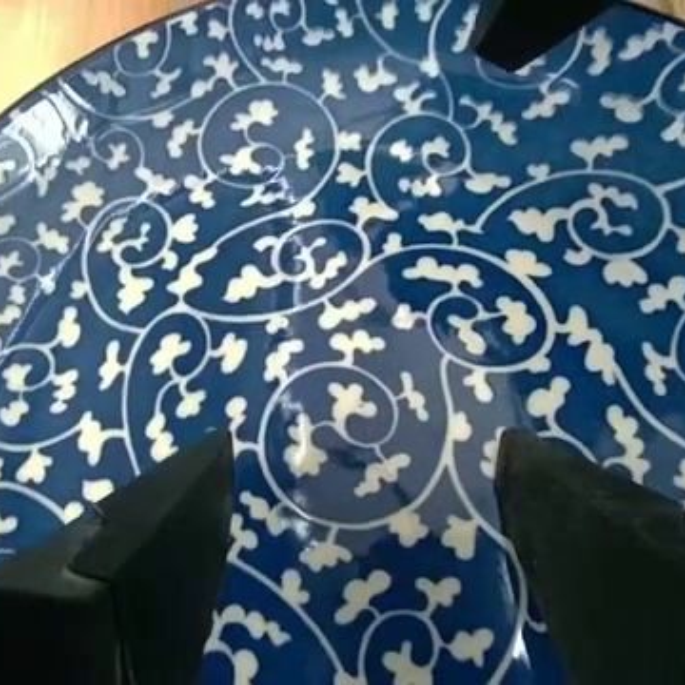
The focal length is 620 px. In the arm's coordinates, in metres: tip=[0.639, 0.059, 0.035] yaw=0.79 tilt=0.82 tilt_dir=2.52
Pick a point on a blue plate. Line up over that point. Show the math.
Blue plate: at (423, 326)
Going straight down, the gripper lands at: (370, 456)
Gap right in the picture ≈ 0.011 m
Gap up in the picture ≈ 0.025 m
Picture right, in the arm's axes = (cos(yaw), sin(yaw)) = (cos(0.79), sin(0.79)) = (0.704, 0.710)
Picture up, in the arm's axes = (-sin(yaw), cos(yaw)) = (-0.710, 0.704)
Move = gap right × picture right + gap up × picture up = 0.011 × (0.704, 0.710) + 0.025 × (-0.710, 0.704) = (-0.010, 0.025) m
Goal = tip + move = (0.639, 0.059) + (-0.010, 0.025) = (0.629, 0.084) m
Distance to move = √((-0.010)² + 0.025²) = 0.027 m
Lined up before moving (within 0.02 m)? 0.027 ≥ 0.02, so no
